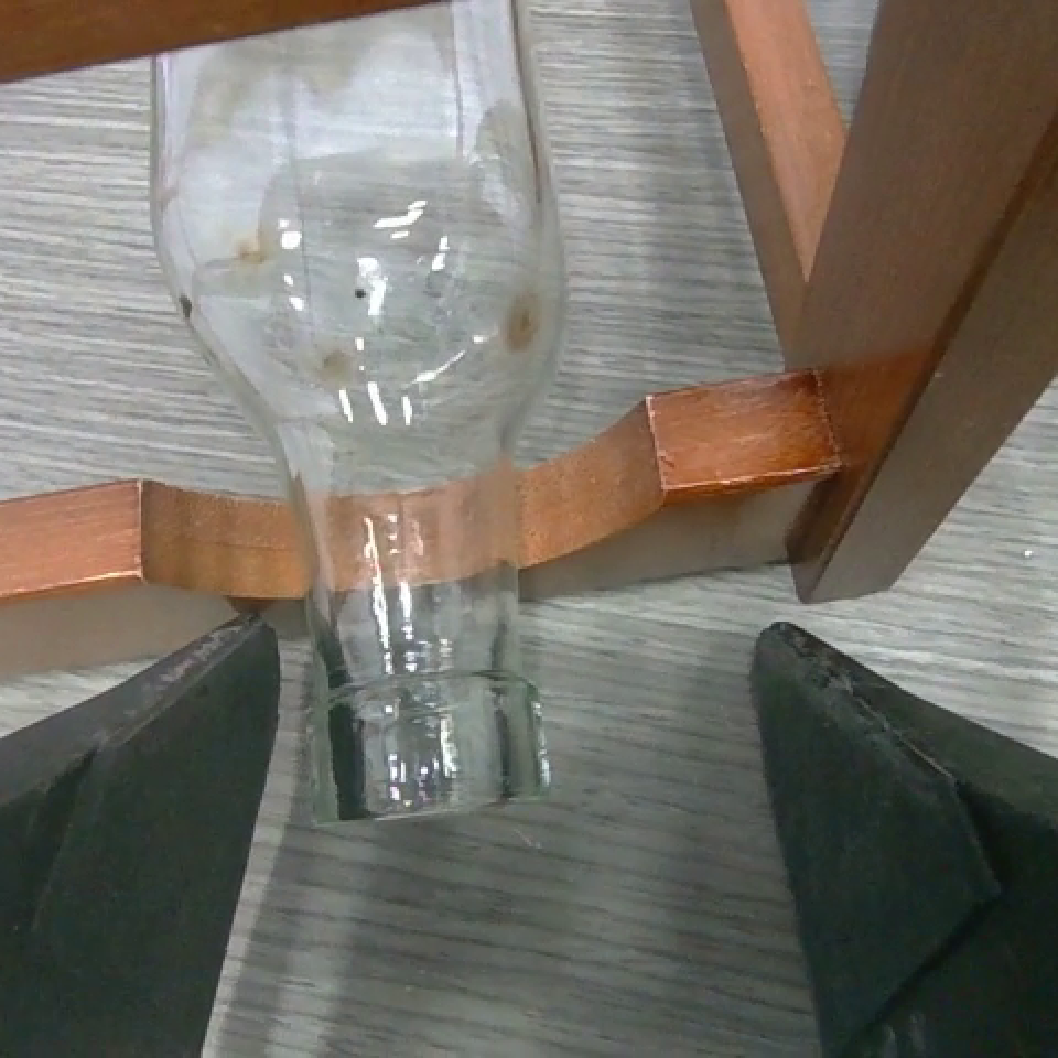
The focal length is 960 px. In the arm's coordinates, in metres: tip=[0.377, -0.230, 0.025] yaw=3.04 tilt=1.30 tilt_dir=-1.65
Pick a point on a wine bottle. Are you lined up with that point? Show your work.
Wine bottle: pixel (353, 287)
Where the gripper would land if lowered straight down: (513, 649)
Gap right in the image ≈ -0.014 m
Gap up in the image ≈ 0.031 m
Image right, in the arm's axes = (cos(yaw), sin(yaw)) = (cos(3.04), sin(3.04)) = (-0.995, 0.101)
Image up, in the arm's axes = (-sin(yaw), cos(yaw)) = (-0.101, -0.995)
Move = gap right · image right + gap up · image up = -0.014 · (-0.995, 0.101) + 0.031 · (-0.101, -0.995) = (0.011, -0.032) m
Goal = tip + move = (0.377, -0.230) + (0.011, -0.032) = (0.388, -0.262) m
Length of the move = √(0.011² + (-0.032)²) = 0.034 m
Lined up (within 0.02 m)? 0.034 ≥ 0.02, so no
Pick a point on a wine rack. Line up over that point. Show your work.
Wine rack: pixel (102, 541)
Where the gripper would land if lowered straight down: (513, 649)
Gap right in the image ≈ -0.052 m
Gap up in the image ≈ 0.007 m
Image right, in the arm's axes = (cos(yaw), sin(yaw)) = (cos(3.04), sin(3.04)) = (-0.995, 0.101)
Image up, in the arm's axes = (-sin(yaw), cos(yaw)) = (-0.101, -0.995)
Move = gap right · image right + gap up · image up = -0.052 · (-0.995, 0.101) + 0.007 · (-0.101, -0.995) = (0.051, -0.012) m
Goal = tip + move = (0.377, -0.230) + (0.051, -0.012) = (0.428, -0.242) m
Length of the move = √(0.051² + (-0.012)²) = 0.052 m
Lined up already (within 0.02 m)? 0.052 ≥ 0.02, so no
